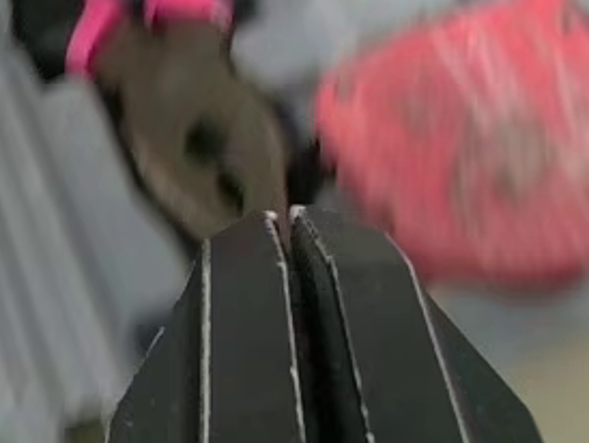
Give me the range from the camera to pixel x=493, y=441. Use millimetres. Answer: 63
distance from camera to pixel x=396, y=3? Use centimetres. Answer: 18.6
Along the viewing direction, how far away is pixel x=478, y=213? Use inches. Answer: 5.9
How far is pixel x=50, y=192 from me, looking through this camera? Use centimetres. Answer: 14.9
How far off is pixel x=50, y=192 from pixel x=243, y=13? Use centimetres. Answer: 6.0
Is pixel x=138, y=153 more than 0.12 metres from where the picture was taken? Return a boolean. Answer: true
